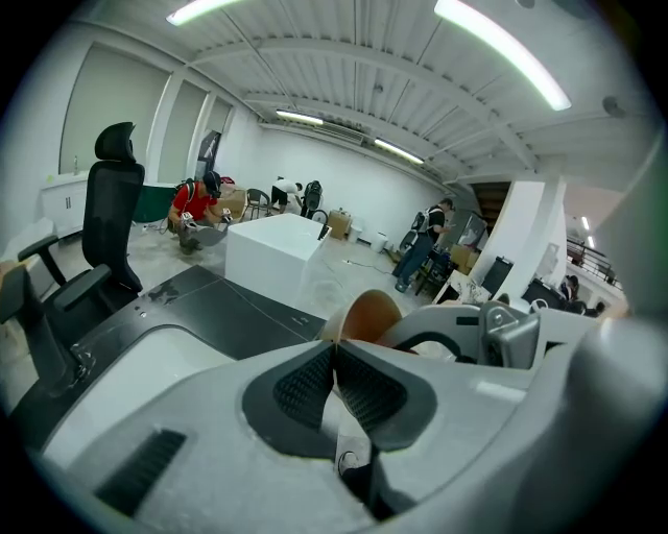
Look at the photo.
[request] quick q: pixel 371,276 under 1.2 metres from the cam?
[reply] nope
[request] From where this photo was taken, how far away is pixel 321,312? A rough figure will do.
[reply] The distance between the camera and pixel 321,312 comes out to 1.5 metres.
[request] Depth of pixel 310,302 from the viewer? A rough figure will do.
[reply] The camera sees pixel 310,302 at a depth of 1.6 metres.
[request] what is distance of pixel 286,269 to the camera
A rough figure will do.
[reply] Pixel 286,269 is at a depth of 1.2 metres.
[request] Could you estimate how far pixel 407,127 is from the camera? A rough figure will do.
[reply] Pixel 407,127 lies at roughly 2.5 metres from the camera.
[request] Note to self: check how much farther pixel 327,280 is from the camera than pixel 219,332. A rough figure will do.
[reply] The depth of pixel 327,280 exceeds that of pixel 219,332 by 1.9 metres.
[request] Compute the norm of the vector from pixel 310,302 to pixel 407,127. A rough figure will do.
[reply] The actual distance between pixel 310,302 and pixel 407,127 is close to 3.7 metres.
